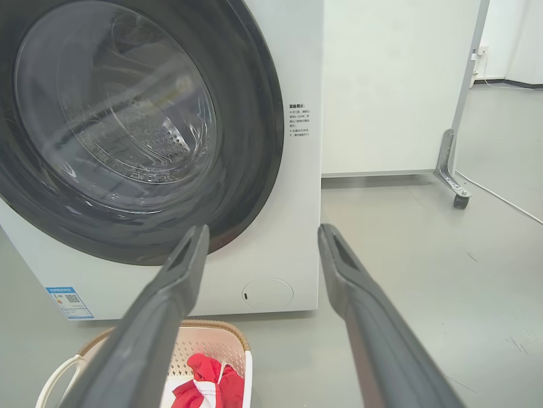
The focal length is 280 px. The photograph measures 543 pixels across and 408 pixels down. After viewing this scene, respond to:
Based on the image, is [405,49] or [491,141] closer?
[405,49]

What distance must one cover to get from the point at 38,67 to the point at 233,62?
11.29 inches

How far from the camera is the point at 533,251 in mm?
743

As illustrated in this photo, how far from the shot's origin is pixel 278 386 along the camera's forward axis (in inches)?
19.31

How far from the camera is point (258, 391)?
48.2cm

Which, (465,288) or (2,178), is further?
(465,288)

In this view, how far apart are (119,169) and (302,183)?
0.323m

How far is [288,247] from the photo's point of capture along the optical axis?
529mm

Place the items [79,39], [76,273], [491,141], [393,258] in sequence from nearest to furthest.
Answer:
[79,39] → [76,273] → [393,258] → [491,141]

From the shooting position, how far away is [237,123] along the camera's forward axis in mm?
412

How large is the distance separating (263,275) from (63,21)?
0.497 meters

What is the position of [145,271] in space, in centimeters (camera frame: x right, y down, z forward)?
(-25.2, 13.3, 54.5)

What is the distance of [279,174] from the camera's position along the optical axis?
459 mm

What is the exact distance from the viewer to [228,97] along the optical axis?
39.8 cm

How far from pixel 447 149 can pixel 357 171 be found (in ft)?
1.120

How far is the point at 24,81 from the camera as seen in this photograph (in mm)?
407

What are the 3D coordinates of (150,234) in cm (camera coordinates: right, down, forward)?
(-21.1, 5.2, 48.1)

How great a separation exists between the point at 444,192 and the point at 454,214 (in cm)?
18.2

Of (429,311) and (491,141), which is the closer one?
(429,311)

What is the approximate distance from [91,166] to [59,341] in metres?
0.453

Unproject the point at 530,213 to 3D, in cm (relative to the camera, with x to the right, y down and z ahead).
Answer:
(86.1, 3.0, 90.0)

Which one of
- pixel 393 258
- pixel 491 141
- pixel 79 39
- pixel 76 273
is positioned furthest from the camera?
pixel 491 141

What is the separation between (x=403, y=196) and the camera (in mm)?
1097
